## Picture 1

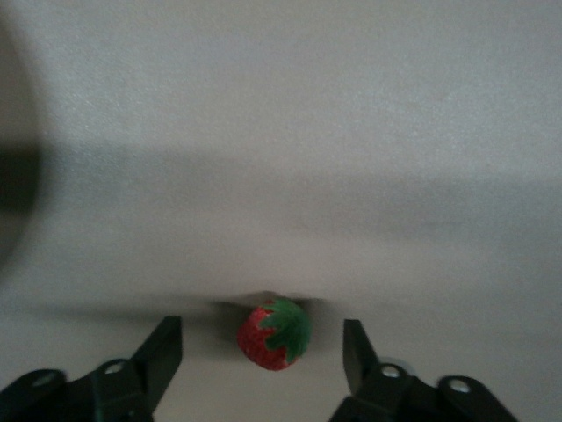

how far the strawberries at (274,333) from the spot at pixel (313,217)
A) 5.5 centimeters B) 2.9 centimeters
A
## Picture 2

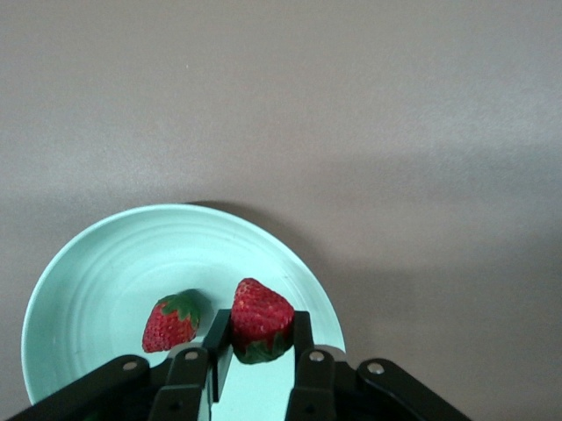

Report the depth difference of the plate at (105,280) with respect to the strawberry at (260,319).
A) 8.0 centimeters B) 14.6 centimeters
A
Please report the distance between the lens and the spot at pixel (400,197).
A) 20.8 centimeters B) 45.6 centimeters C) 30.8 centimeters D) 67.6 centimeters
A
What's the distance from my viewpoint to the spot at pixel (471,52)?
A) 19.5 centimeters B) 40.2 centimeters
A
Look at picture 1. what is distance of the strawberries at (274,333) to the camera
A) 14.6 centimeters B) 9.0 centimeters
A
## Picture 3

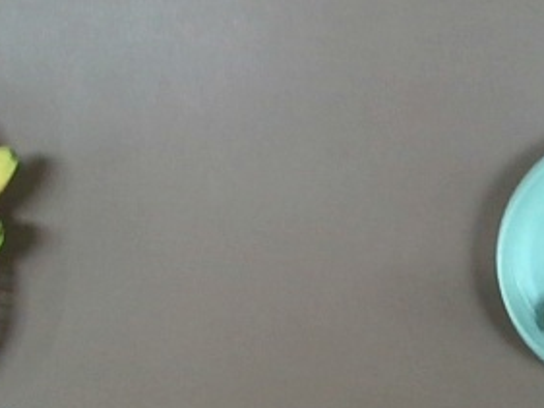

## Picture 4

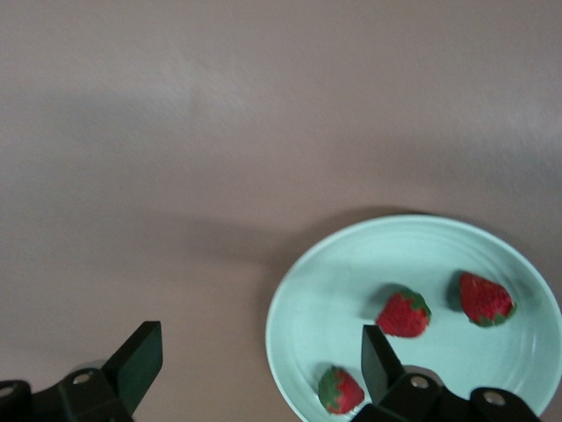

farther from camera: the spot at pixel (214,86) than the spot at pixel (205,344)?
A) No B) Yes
A
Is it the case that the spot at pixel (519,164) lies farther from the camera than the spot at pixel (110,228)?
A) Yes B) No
B
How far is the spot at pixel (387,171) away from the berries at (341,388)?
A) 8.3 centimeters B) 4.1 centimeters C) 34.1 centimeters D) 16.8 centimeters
D
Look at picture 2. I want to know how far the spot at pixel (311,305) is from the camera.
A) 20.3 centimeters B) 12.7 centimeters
A
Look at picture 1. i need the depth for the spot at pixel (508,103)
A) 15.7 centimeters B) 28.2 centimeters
A
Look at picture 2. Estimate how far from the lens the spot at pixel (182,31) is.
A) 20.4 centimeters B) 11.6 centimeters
A
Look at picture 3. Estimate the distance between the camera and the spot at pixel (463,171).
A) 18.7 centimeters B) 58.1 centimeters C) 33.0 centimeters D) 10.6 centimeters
B
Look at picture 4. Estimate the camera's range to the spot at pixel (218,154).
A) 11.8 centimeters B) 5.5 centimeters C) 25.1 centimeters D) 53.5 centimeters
C
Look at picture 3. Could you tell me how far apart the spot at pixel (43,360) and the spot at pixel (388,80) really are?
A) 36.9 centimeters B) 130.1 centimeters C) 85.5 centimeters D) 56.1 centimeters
A
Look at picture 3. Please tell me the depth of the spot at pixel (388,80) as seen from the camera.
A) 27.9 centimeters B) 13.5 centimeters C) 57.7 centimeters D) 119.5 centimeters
C
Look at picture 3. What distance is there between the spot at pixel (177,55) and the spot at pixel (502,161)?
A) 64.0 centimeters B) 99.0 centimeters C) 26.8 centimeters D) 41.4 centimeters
C
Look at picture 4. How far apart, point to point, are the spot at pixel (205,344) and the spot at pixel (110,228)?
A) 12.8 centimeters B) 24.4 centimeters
A
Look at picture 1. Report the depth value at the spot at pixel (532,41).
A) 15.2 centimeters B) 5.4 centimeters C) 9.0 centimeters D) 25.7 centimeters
A
